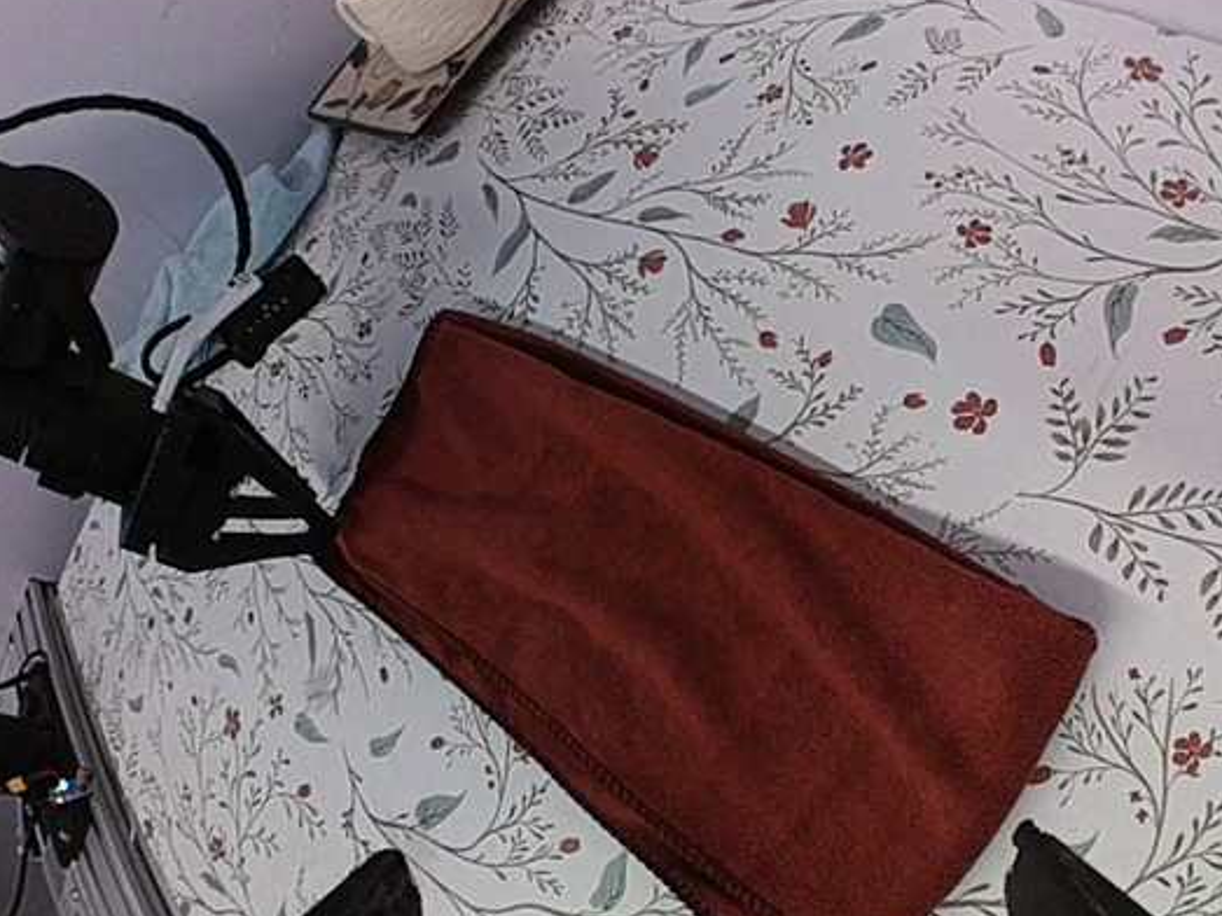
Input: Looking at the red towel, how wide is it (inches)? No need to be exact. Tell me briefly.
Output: Just about 6 inches.
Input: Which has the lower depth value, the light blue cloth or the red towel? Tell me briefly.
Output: The red towel is closest.
